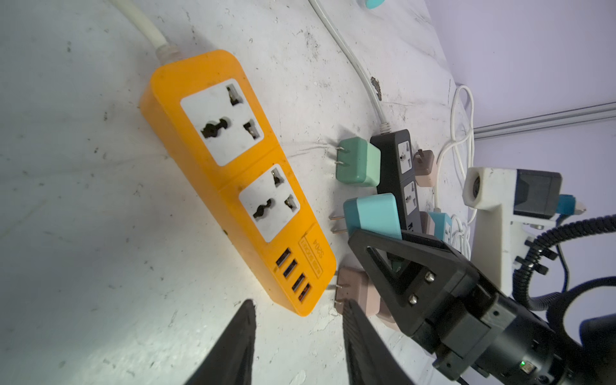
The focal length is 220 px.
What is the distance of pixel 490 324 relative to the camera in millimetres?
133

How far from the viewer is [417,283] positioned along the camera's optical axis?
6.59 inches

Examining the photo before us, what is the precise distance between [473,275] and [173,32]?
9.53 inches

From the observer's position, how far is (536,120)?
660 mm

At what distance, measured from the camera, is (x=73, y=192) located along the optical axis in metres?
0.097

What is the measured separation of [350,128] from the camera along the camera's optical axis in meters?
0.243

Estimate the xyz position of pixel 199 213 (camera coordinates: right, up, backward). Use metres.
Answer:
(-0.064, -0.014, -0.133)

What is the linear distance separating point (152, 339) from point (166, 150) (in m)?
0.096

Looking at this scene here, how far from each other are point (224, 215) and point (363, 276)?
0.148m

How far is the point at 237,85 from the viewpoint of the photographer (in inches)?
4.68

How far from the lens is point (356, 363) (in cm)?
7.7

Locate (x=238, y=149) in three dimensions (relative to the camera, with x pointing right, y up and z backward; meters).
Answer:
(-0.036, 0.020, -0.119)

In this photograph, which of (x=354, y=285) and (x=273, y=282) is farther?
(x=354, y=285)

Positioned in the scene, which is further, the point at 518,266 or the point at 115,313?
the point at 518,266

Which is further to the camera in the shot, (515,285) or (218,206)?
(515,285)

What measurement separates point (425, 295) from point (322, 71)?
0.666 feet

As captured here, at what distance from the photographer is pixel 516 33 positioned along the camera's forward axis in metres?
0.474

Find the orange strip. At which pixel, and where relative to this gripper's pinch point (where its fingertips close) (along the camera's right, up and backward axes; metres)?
[233, 174], offset (-0.037, 0.059, -0.022)
